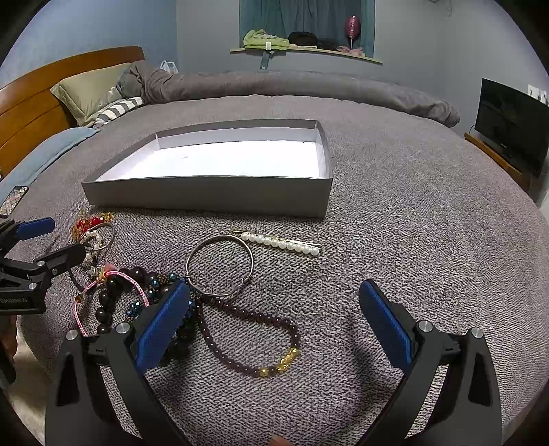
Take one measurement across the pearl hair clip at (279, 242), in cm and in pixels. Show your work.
Real span ≈ 6.1 cm
Endpoints: (238, 234), (321, 251)
Apparent span = √((321 − 238)² + (251 − 234)²) = 85 px
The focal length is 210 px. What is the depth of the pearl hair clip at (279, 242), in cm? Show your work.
Distance = focal length × real span / apparent span = 210 × 6.1 / 85 = 15.1 cm
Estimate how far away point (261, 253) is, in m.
0.147
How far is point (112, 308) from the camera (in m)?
0.126
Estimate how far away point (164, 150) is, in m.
0.331
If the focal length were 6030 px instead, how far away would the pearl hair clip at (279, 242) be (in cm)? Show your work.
Distance = focal length × real span / apparent span = 6030 × 6.1 / 85 = 432.7 cm
